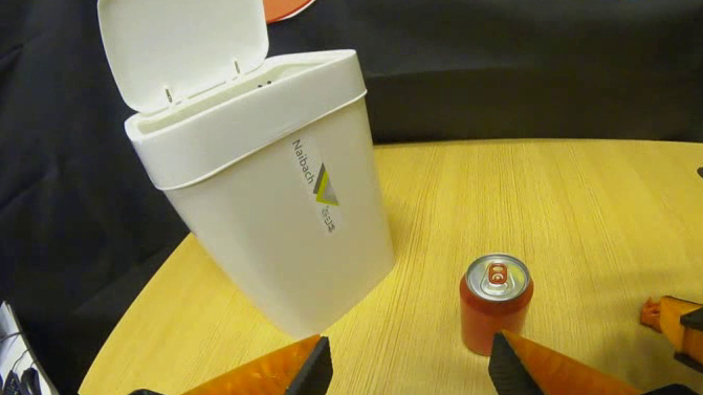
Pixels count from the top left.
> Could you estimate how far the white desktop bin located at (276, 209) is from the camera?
approx. 10in
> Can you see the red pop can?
yep
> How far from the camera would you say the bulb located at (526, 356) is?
I can't spot any bulb.
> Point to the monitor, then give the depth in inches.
I don't see a monitor.
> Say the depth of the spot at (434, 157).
approx. 25in
